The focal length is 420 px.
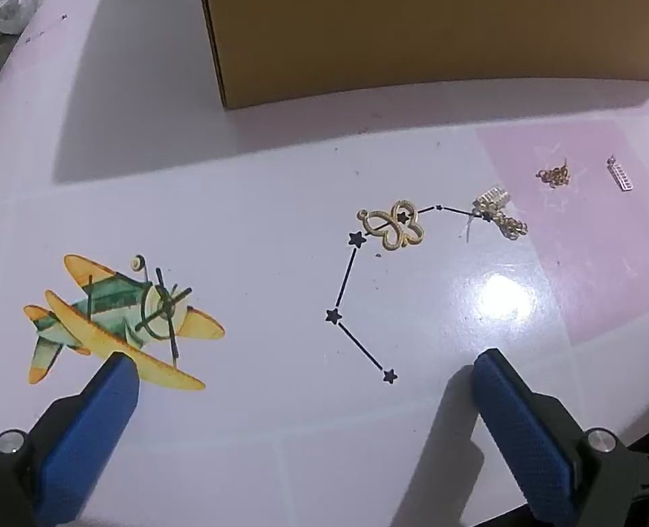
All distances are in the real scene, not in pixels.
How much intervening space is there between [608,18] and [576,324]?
0.152m

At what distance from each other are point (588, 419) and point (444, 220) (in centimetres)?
8.6

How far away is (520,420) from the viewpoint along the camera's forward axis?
0.082m

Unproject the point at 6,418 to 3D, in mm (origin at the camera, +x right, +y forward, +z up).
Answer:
(-104, 100, -53)

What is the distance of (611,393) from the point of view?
11.3 cm

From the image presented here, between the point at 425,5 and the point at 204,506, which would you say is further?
the point at 425,5

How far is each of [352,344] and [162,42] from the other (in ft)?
0.584

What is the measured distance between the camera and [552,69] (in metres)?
0.175

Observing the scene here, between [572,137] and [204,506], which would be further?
[572,137]

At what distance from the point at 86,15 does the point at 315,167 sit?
0.666ft

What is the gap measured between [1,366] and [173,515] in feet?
0.257

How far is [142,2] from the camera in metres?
0.204

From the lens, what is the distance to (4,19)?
0.904m

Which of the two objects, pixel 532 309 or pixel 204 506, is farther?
pixel 532 309

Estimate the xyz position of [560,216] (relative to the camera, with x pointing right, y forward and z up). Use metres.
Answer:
(0.092, 0.143, 0.017)

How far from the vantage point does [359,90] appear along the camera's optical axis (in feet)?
0.546

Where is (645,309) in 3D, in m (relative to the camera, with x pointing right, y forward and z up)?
(0.126, 0.127, -0.020)

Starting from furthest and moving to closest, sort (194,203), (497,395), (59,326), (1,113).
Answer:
(1,113)
(194,203)
(59,326)
(497,395)

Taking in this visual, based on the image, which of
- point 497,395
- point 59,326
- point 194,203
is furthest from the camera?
point 194,203

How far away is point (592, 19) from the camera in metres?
0.143

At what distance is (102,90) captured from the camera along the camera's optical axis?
0.544 ft

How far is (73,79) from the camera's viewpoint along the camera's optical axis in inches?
6.70

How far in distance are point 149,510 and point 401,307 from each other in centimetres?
9.7
